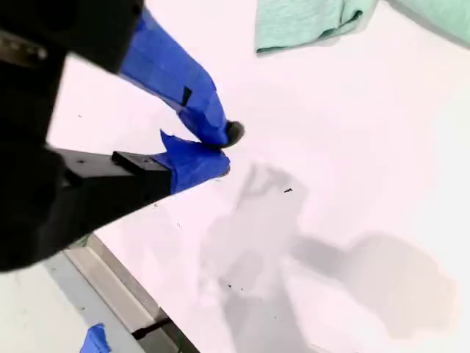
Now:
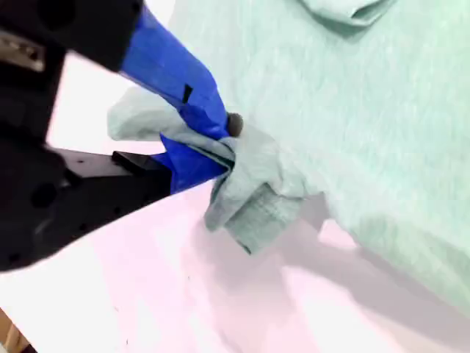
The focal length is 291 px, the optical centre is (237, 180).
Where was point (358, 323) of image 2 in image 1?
[336, 181]
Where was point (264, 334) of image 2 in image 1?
[259, 194]
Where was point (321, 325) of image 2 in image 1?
[307, 184]
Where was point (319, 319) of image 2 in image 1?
[307, 179]
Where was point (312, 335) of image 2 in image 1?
[298, 193]
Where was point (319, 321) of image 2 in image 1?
[306, 180]
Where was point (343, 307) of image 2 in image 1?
[328, 168]
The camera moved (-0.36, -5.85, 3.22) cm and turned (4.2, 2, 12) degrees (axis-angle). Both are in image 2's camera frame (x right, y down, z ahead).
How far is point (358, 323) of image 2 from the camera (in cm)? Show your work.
Match in image 1: (336, 181)
Lens distortion: small
Corrected for the turn = (336, 181) rotated by (-4.2, -2, -12) degrees = (325, 183)
Disparity in y = 183 - 323 = -140 px
Pixels from centre = 183 - 180 = 3 px
Depth = (focal length · move down - pixels from centre · move ahead) / disparity = (291 · (-5.85) - 3 · 3.22) / (-140) = (-1702.35 - 9.66) / (-140) = -1712.01 / (-140) = 12.2 cm
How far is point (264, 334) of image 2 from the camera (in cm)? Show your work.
Match in image 1: (259, 194)
Lens distortion: small
Corrected for the turn = (259, 194) rotated by (-4.2, -2, -12) degrees = (254, 211)
Disparity in y = 211 - 334 = -123 px
Pixels from centre = 211 - 180 = 31 px
Depth = (focal length · move down - pixels from centre · move ahead) / disparity = (291 · (-5.85) - 31 · 3.22) / (-123) = (-1702.35 - 99.82) / (-123) = -1802.17 / (-123) = 14.7 cm
